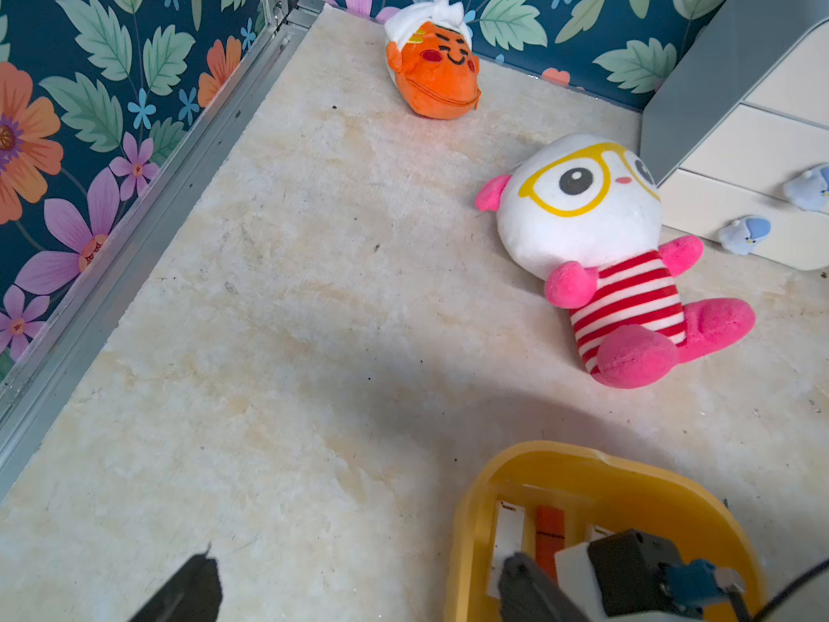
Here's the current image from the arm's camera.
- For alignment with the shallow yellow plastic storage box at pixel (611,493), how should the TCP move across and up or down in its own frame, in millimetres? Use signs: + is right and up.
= (162, -110)
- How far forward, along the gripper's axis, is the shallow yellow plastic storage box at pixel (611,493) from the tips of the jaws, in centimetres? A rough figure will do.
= 13
